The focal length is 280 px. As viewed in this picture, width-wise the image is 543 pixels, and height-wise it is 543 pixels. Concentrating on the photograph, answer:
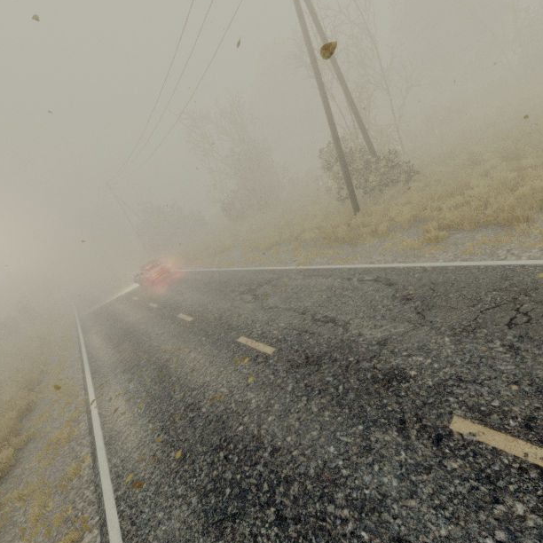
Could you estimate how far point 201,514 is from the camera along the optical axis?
145 inches

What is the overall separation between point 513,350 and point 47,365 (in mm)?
19545

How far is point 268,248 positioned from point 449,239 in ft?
30.2

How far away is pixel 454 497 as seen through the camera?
2611mm

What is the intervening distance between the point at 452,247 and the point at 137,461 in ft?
26.5

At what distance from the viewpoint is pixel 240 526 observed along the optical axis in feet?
10.9

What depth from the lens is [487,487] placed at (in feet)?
8.40

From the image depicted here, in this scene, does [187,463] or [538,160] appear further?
[538,160]

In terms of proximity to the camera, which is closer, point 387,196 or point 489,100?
point 387,196

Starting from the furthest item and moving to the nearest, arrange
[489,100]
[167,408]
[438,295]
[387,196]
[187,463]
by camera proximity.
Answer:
[489,100] > [387,196] > [167,408] > [438,295] > [187,463]

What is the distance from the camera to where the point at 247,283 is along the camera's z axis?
10.9 metres

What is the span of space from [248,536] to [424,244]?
23.9 ft

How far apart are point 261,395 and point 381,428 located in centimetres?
220

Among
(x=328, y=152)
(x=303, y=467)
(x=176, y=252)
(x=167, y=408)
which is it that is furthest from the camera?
(x=176, y=252)

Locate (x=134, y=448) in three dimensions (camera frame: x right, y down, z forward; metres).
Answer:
(-2.65, 3.42, 5.52)

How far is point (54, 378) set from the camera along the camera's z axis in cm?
1245

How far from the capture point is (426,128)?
911 inches

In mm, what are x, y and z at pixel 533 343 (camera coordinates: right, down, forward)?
(3301, 908, 3540)

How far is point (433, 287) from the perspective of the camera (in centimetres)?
553

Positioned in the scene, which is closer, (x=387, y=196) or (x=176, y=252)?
(x=387, y=196)

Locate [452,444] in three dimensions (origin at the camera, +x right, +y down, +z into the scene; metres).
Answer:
(1.91, 1.83, 2.98)

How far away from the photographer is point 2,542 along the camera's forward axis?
527cm
